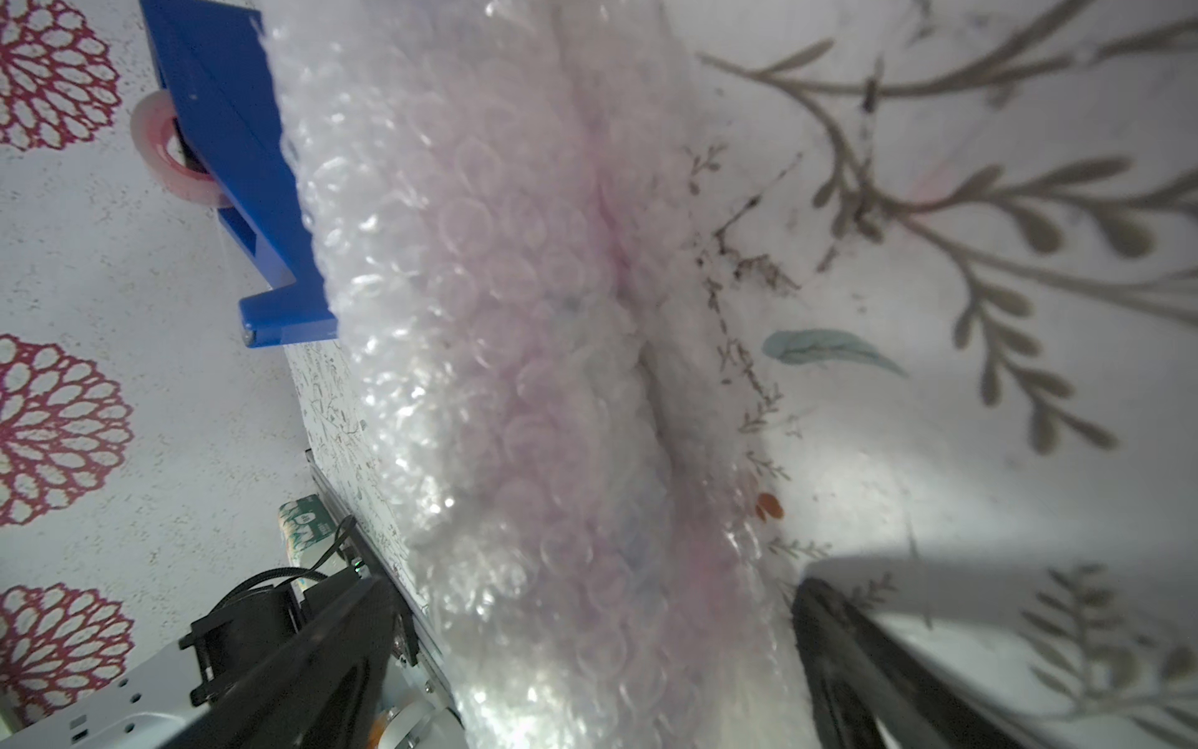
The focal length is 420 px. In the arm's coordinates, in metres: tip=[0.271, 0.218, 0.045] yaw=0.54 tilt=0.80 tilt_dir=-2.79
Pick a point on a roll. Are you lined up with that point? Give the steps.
Roll: pixel (518, 325)
Spot straight below the gripper: (597, 606)
Offset right in the picture: about -0.017 m
Offset up in the picture: about 0.059 m
Picture right, in the arm's axes = (cos(yaw), sin(yaw)) = (cos(0.54), sin(0.54)) = (0.858, 0.514)
Picture up, in the arm's axes = (-sin(yaw), cos(yaw)) = (-0.514, 0.858)
Move = offset right * picture right + offset up * picture up = -0.017 * (0.858, 0.514) + 0.059 * (-0.514, 0.858) = (-0.045, 0.042) m
Target = tip + move = (0.271, 0.218) + (-0.045, 0.042) = (0.226, 0.260) m
Length of the move = sqrt((-0.045)^2 + 0.042^2) = 0.062 m
Lined up (within 0.02 m)? 0.062 >= 0.02, so no
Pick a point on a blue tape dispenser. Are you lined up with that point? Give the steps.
Blue tape dispenser: pixel (233, 163)
Spot straight below the gripper: (597, 606)
Offset right in the picture: about -0.213 m
Offset up in the picture: about 0.098 m
Picture right, in the arm's axes = (cos(yaw), sin(yaw)) = (cos(0.54), sin(0.54)) = (0.858, 0.514)
Picture up, in the arm's axes = (-sin(yaw), cos(yaw)) = (-0.514, 0.858)
Move = offset right * picture right + offset up * picture up = -0.213 * (0.858, 0.514) + 0.098 * (-0.514, 0.858) = (-0.233, -0.025) m
Target = tip + move = (0.271, 0.218) + (-0.233, -0.025) = (0.038, 0.193) m
Length of the move = sqrt((-0.233)^2 + (-0.025)^2) = 0.234 m
Lined up (within 0.02 m)? 0.234 >= 0.02, so no
